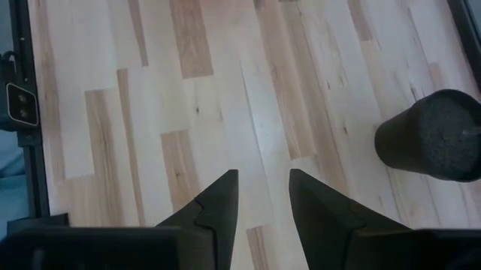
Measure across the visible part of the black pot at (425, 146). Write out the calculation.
True size ≈ 10.2 cm
Edges: (428, 96), (428, 174)
Size in pixels = 174 − 96 = 78 px
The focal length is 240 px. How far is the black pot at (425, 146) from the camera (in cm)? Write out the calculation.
Depth = focal length × true size ÷ size in pixels = 240 × 10.2 ÷ 78 = 31.4 cm
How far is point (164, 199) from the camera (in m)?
0.321
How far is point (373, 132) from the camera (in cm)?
40.1
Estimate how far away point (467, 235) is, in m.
0.035
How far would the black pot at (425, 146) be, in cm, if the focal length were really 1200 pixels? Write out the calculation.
Depth = focal length × true size ÷ size in pixels = 1200 × 10.2 ÷ 78 = 156.9 cm
